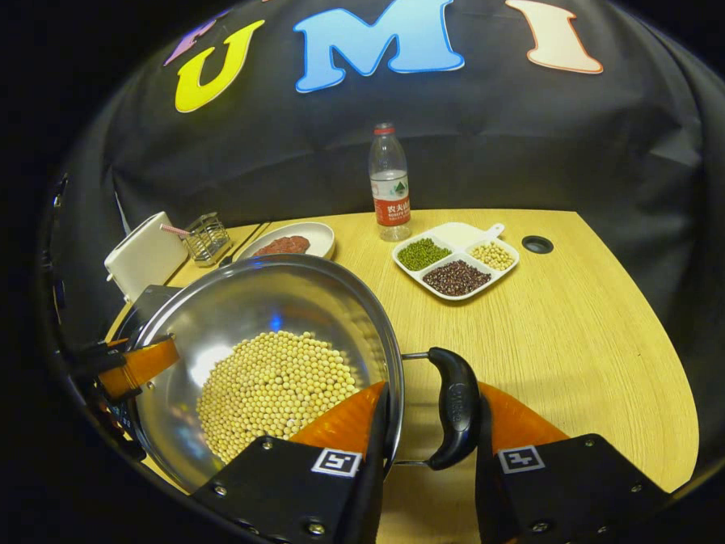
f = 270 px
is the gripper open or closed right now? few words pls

Partly open, around the pot handle

Tell me the distance from the viewpoint to the desk at (567, 345). [centimeters] Number only.

20.1

Give the depth of the spot at (605, 377) relative to the camera. [centimeters] Number only.

15.1

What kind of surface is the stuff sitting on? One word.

Table

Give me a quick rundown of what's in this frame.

A gripper with orange fingers is at the handle of a metal pot holding pale yellow beans. Behind it are a plastic bottle with a red and white label, a white divided dish of green, dark and pale beans, a white oval dish with something reddish-brown, a small wire basket and a white boxy item. A black backdrop with big colorful letters hangs at the back.

